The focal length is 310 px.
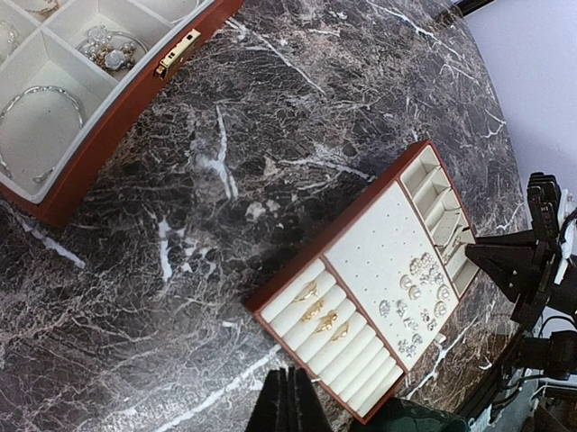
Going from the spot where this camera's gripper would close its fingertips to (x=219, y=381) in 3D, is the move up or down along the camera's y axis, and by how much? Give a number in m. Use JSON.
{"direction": "down", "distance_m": 0.061}

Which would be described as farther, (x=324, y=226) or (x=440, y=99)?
(x=440, y=99)

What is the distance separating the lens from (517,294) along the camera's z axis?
0.789 feet

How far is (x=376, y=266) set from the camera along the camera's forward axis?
22.9 centimetres

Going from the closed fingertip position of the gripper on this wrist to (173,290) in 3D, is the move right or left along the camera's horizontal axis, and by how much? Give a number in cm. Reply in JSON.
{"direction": "left", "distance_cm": 7.2}

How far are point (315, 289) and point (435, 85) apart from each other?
13.65 inches

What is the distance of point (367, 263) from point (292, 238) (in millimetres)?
60

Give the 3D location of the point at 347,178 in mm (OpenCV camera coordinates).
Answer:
(59, -34, 268)

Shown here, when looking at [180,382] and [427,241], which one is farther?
[427,241]

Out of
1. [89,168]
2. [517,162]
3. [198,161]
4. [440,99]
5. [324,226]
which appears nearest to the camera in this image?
[89,168]

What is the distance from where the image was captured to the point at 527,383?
19.48 inches

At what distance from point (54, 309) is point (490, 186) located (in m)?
0.566

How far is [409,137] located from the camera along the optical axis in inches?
12.75

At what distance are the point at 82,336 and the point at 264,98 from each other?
21.8cm

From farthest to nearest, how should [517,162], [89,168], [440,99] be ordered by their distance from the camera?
[517,162]
[440,99]
[89,168]

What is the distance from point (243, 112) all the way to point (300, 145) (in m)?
0.054

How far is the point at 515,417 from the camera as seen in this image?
45.9cm

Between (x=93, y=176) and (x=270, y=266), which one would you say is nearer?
(x=93, y=176)

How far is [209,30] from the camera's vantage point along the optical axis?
19.5 centimetres

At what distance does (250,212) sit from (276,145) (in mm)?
58

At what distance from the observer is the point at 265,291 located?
0.671 ft

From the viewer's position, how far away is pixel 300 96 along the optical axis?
0.834 feet

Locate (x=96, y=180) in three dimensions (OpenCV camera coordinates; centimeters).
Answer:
(-11.7, -2.3, 17.1)

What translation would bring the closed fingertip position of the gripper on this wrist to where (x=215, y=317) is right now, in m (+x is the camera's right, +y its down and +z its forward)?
(-0.046, 0.014, 0.107)

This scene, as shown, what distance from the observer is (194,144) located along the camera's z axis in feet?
0.674

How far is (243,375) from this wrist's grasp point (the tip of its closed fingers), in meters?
0.129

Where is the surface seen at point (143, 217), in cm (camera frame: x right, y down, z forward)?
(-8.7, 0.0, 18.4)
